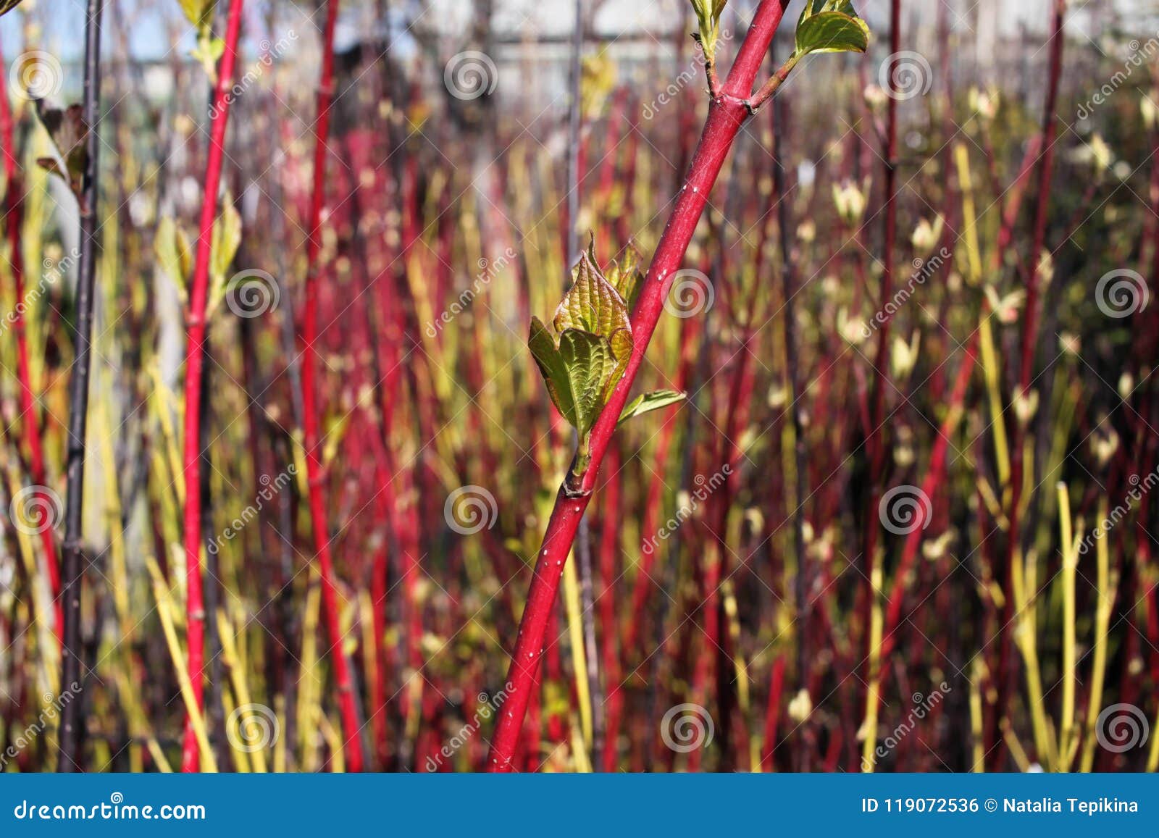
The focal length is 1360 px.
Distance between the blurred leaf at pixel (223, 252) and the pair of green leaves at pixel (592, 345) please
(in cm)
Approximately 18 cm.
How far from the camera would you say the bronze-tinged leaf at pixel (591, 303) is? (in cm)
Approximately 25 cm.
How far back from the lens is the pair of green leaves at pixel (592, 345)? (in cm)
Approximately 24 cm.
Please tell me the depth of the blurred leaf at pixel (223, 252) as seen from the camera. (in cm)
Approximately 39 cm.
Distance between the spot at pixel (584, 414) and the bronze-tinged leaf at pixel (591, 303) please
(in cm)
Approximately 2 cm.
How far does the spot at pixel (584, 414) lie from the point of view of this shot? (in cm)
Approximately 25 cm.
